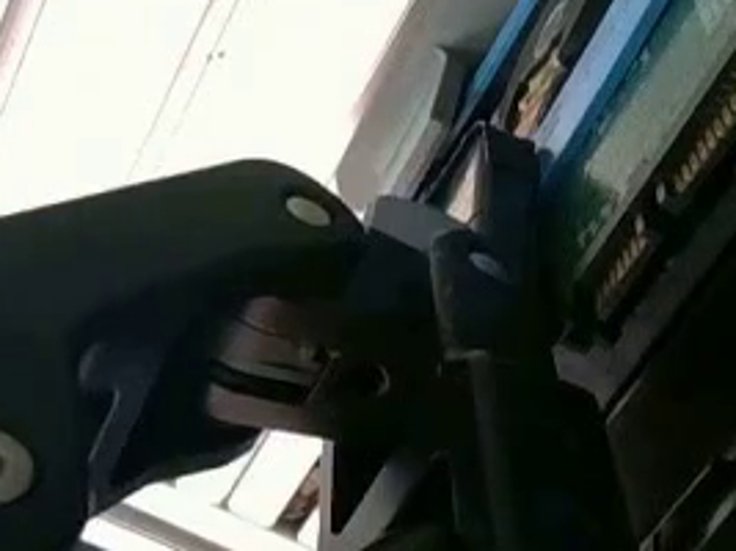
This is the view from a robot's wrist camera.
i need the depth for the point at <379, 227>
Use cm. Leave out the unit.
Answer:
12.4
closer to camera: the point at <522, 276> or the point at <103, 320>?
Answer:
point at <103, 320>
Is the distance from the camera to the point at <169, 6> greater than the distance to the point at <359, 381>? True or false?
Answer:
True
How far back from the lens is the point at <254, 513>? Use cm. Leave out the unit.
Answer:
33.7
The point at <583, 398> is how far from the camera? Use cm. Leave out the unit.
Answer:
9.9
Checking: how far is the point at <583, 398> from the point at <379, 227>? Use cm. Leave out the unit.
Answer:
3.5
